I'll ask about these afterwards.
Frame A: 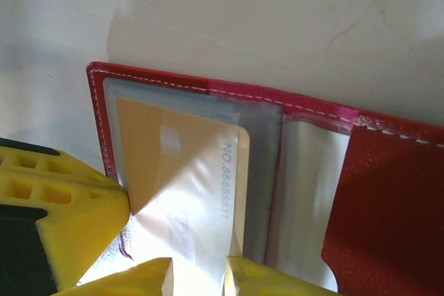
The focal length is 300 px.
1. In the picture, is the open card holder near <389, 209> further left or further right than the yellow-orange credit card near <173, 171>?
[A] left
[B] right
B
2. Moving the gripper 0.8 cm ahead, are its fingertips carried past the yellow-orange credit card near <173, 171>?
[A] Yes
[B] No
B
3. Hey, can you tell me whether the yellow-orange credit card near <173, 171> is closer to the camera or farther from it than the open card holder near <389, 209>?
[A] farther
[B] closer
A
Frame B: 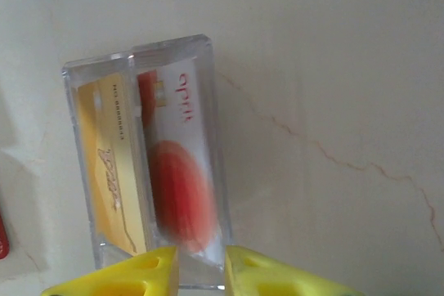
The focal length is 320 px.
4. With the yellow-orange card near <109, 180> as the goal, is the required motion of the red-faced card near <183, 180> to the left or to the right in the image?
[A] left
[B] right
A
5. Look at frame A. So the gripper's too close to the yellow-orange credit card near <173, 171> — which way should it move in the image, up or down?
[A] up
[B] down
B
